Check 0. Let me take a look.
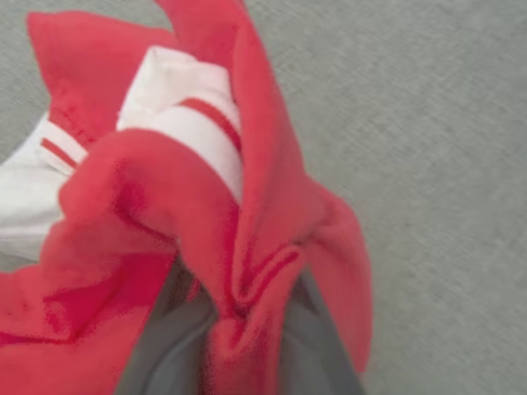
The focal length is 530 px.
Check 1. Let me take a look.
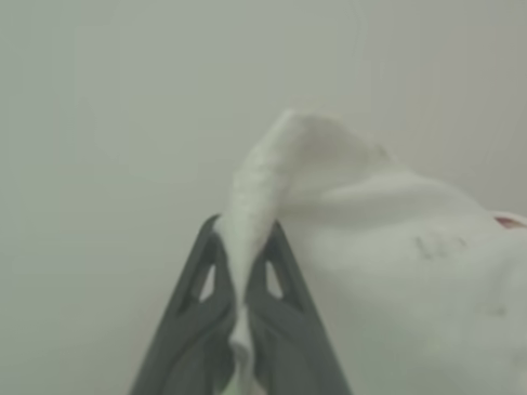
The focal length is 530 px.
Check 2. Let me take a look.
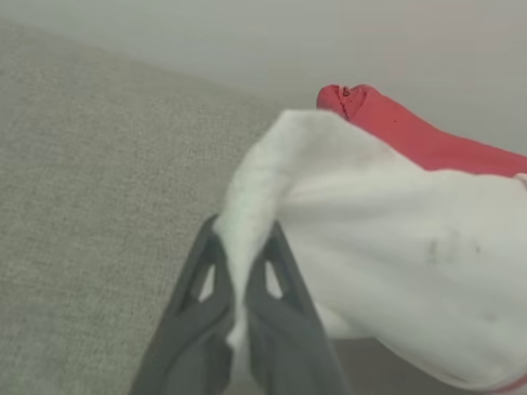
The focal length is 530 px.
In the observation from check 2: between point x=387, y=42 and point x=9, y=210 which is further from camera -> point x=387, y=42
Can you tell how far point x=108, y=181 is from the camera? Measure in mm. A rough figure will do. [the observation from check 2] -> 242
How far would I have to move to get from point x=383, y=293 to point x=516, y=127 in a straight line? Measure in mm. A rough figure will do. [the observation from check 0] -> 100
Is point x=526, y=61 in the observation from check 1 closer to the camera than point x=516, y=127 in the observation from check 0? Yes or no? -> No.
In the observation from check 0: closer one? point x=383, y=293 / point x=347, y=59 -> point x=383, y=293
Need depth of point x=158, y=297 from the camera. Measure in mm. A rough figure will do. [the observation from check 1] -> 282
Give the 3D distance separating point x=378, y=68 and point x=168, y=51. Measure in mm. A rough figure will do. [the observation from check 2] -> 211
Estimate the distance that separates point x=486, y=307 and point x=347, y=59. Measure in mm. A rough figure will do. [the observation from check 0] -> 127
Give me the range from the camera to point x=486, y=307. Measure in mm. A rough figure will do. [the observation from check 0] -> 198
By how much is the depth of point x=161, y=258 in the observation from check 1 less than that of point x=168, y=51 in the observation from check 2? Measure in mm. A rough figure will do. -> 247
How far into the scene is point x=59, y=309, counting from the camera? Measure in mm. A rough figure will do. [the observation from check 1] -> 277
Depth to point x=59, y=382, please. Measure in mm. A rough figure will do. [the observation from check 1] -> 285
